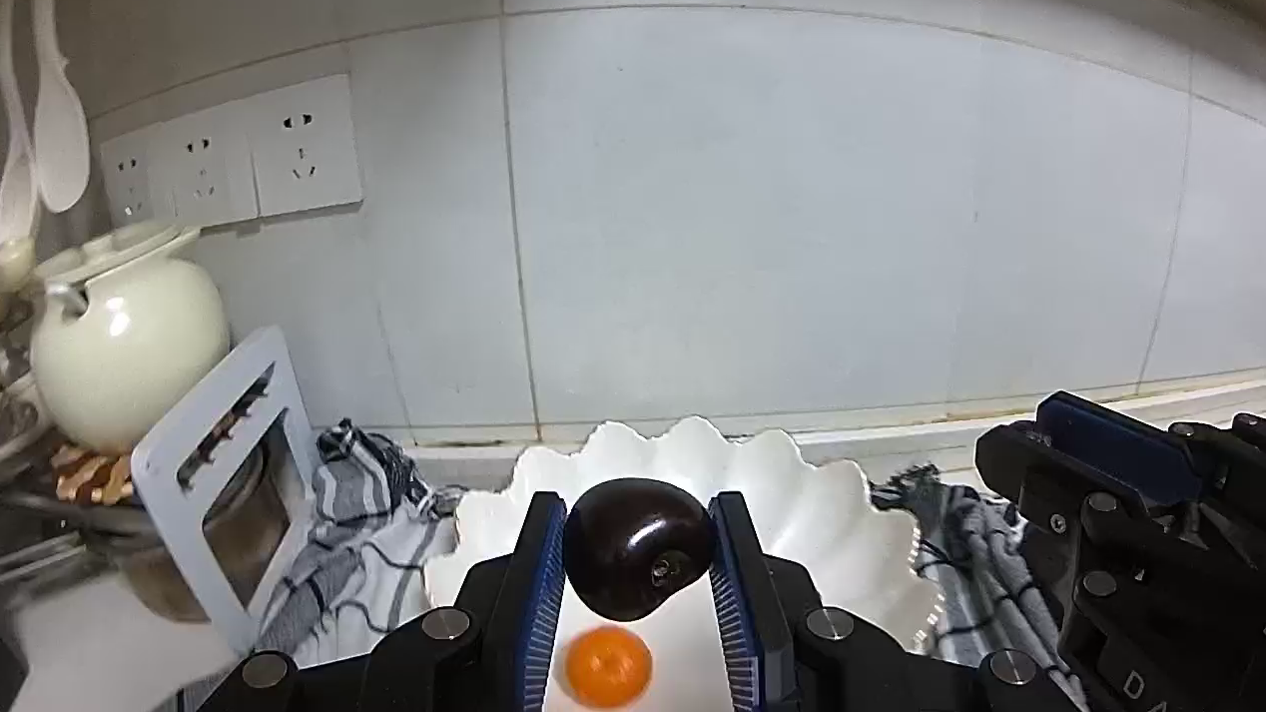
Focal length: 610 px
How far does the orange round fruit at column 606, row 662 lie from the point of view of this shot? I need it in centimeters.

28.6 centimeters.

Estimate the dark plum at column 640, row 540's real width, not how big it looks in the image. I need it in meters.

0.029 meters.

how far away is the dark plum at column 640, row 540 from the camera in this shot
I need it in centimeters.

10.7 centimeters.

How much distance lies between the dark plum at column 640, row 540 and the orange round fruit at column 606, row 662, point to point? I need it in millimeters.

219 millimeters.

